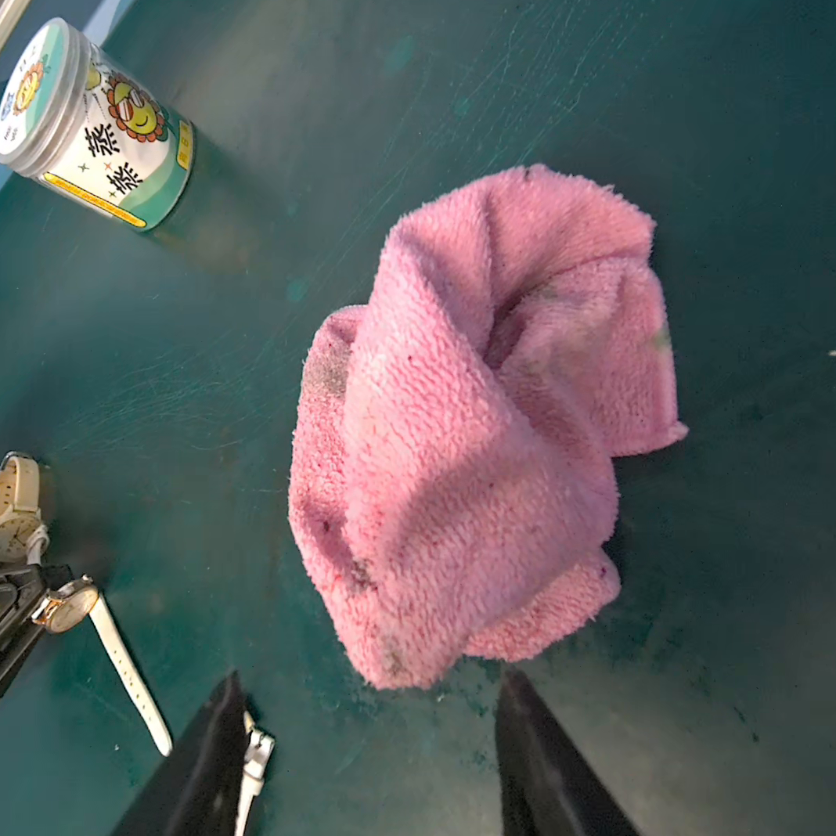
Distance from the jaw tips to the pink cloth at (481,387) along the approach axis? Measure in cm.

5.1

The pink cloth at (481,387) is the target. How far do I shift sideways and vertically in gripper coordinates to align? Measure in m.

right by 0.028, then up by 0.039

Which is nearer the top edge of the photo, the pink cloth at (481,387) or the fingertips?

the pink cloth at (481,387)

